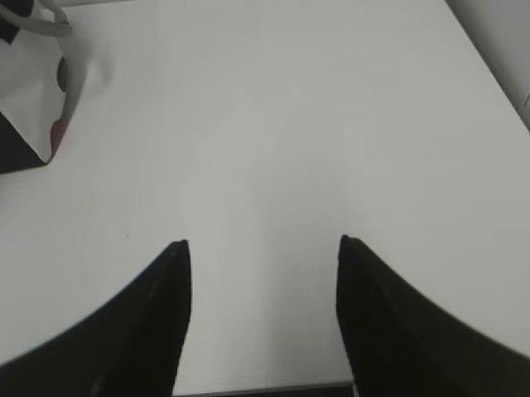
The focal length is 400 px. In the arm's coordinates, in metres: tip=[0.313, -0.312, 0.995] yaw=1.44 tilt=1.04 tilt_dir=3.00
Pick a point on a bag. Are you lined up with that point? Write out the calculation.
Bag: at (34, 68)
Spot straight below the gripper: (253, 391)
Error right in the picture ≈ -0.237 m
Error up in the picture ≈ 0.312 m
Picture right, in the arm's axes = (cos(yaw), sin(yaw)) = (cos(1.44), sin(1.44)) = (0.130, 0.991)
Picture up, in the arm's axes = (-sin(yaw), cos(yaw)) = (-0.991, 0.130)
Move = error right × picture right + error up × picture up = -0.237 × (0.130, 0.991) + 0.312 × (-0.991, 0.130) = (-0.340, -0.194) m
Goal = tip + move = (0.313, -0.312) + (-0.340, -0.194) = (-0.027, -0.506) m
Length of the move = √((-0.340)² + (-0.194)²) = 0.391 m
Lined up (within 0.02 m)? 0.391 ≥ 0.02, so no
